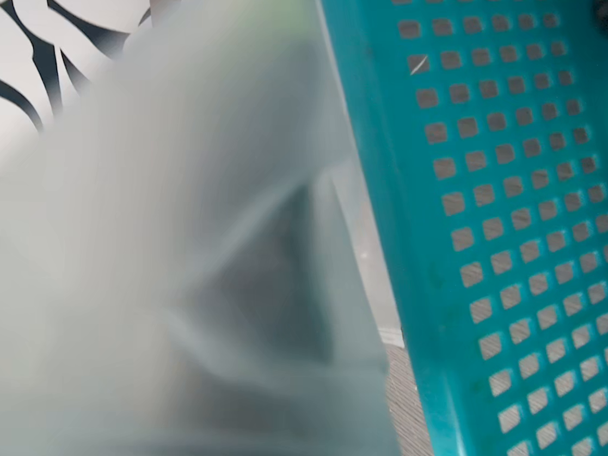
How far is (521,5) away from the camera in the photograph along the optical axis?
143mm

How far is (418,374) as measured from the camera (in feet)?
0.38

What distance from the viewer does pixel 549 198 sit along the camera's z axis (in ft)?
0.45

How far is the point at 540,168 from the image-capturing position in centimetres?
13.6

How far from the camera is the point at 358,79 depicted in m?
0.12

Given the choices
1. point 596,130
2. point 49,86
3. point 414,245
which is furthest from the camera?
point 49,86

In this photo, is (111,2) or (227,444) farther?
(111,2)

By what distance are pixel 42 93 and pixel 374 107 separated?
559mm

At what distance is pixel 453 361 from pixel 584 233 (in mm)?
73

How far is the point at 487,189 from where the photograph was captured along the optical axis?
12.5cm

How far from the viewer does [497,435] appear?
113mm

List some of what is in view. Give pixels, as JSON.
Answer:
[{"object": "blurred bag", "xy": [106, 301]}]

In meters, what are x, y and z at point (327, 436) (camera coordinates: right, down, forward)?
(0.007, 0.062, 0.116)

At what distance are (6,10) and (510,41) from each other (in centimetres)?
58.3

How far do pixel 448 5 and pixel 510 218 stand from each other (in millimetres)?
69

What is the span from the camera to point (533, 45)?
0.470 ft

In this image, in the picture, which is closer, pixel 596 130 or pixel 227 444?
pixel 227 444

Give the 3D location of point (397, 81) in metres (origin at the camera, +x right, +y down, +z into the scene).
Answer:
(0.027, -0.041, 0.115)
